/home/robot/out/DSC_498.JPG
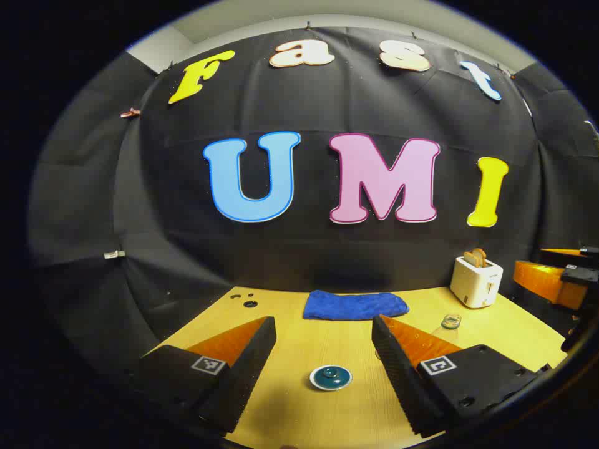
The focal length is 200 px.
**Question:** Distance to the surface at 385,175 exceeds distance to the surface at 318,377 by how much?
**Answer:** 27.0 cm.

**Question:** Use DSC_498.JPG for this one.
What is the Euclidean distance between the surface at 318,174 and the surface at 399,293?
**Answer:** 58.5 cm.

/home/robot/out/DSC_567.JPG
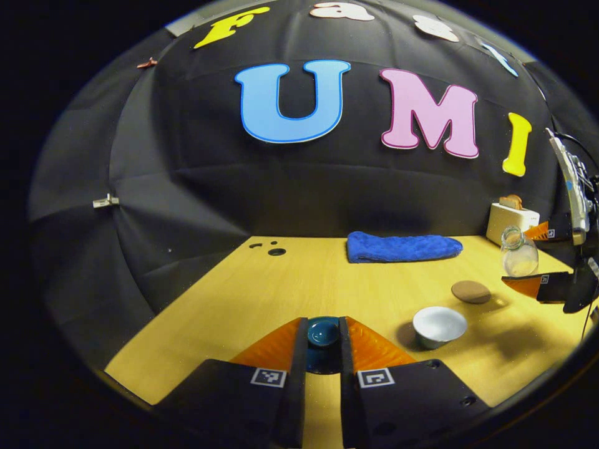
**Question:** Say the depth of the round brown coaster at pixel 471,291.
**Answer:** 27.5 cm.

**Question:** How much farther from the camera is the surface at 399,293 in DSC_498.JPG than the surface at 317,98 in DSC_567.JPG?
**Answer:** 21.0 cm.

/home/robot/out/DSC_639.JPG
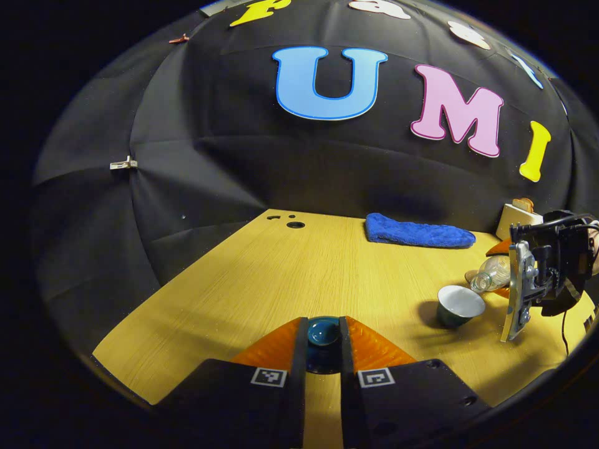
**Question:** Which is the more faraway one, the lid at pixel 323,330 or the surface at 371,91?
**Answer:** The surface at 371,91.

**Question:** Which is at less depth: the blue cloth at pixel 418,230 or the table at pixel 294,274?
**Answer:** The table.

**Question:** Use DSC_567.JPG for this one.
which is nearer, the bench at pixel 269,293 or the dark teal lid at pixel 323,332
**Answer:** The dark teal lid.

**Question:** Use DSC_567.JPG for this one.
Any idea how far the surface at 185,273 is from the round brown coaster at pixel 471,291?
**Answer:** 85.6 cm.

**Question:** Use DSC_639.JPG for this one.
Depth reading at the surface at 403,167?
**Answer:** 52.0 cm.

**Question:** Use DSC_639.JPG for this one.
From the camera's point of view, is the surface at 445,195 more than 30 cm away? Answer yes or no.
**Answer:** Yes.

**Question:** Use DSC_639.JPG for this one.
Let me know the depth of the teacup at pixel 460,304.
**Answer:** 19.6 cm.

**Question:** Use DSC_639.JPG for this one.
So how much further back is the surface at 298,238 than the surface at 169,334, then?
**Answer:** 33.7 cm.

